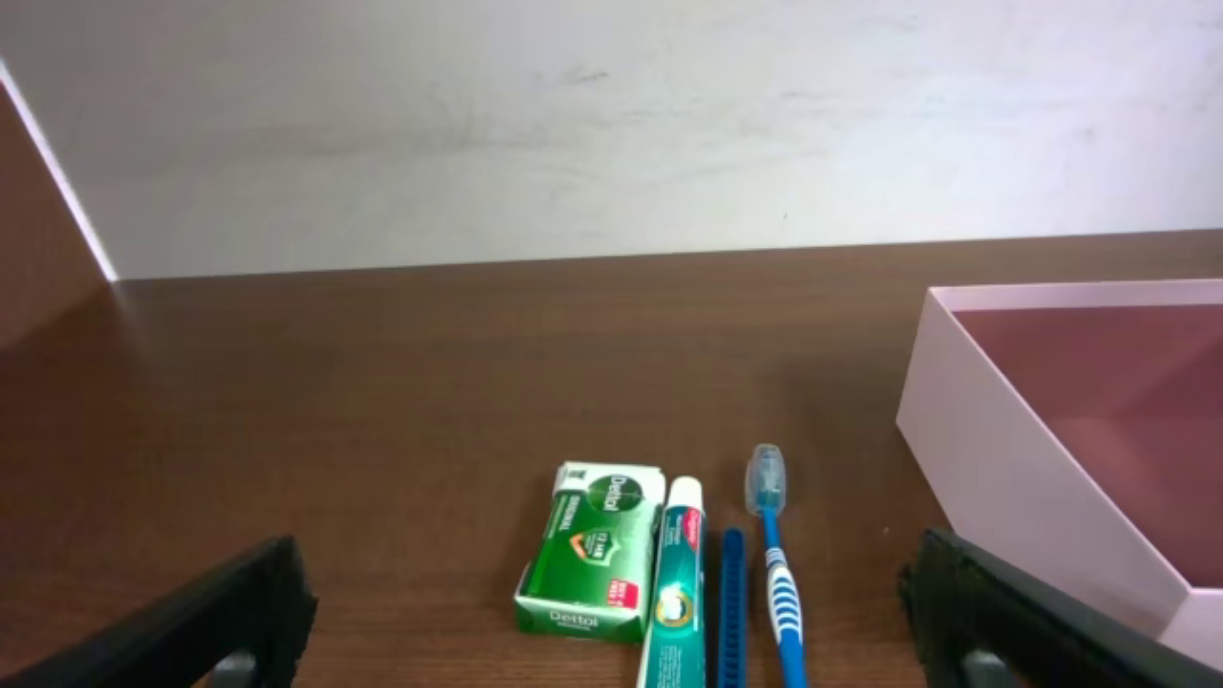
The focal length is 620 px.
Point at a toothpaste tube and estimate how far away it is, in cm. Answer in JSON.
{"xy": [673, 658], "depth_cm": 24.7}
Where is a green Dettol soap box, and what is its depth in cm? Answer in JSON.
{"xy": [587, 576], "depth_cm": 26.7}
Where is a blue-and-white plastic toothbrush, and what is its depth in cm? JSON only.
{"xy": [767, 469], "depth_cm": 32.5}
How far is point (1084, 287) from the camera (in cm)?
33.1
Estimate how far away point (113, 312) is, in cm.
59.5
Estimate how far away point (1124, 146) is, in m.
0.564
